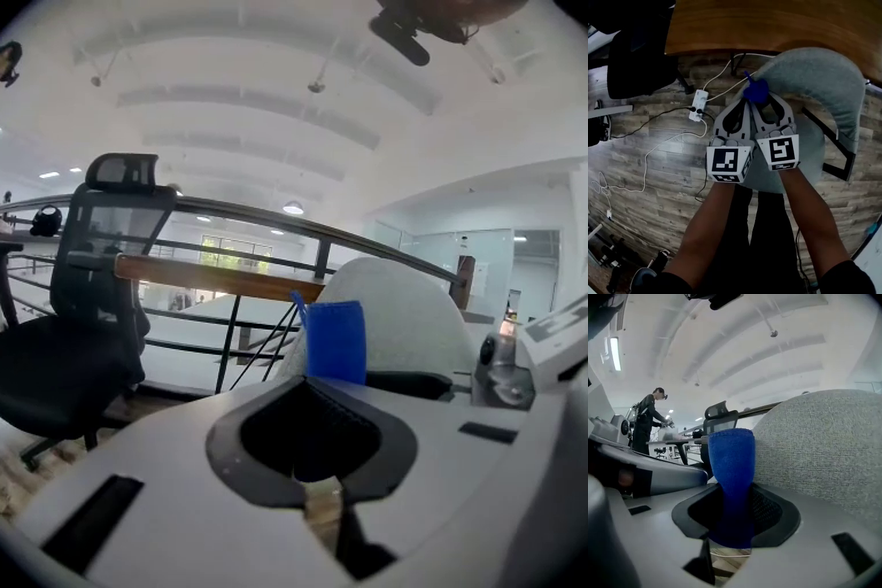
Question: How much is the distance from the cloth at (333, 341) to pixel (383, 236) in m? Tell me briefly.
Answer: Approximately 4.38 metres.

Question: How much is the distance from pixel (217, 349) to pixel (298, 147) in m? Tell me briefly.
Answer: Approximately 4.21 metres.

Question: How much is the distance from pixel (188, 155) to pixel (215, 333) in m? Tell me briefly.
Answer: Approximately 4.93 metres.

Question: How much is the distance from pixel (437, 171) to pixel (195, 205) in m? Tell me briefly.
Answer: Approximately 2.65 metres.

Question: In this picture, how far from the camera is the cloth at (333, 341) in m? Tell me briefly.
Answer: It's about 0.11 metres away.

